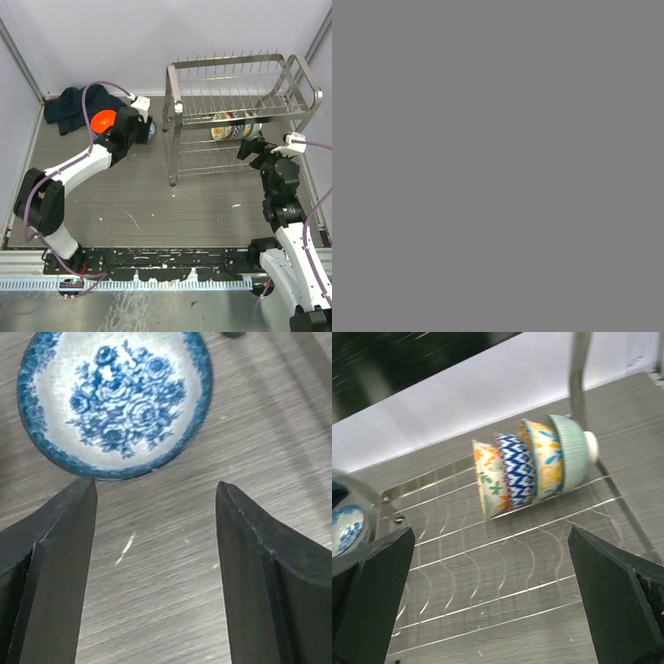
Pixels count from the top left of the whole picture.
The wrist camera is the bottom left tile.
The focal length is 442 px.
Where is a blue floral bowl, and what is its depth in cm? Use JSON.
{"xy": [115, 385], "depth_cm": 31.0}
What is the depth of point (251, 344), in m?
0.32
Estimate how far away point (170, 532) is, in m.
0.30
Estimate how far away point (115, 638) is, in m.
0.29
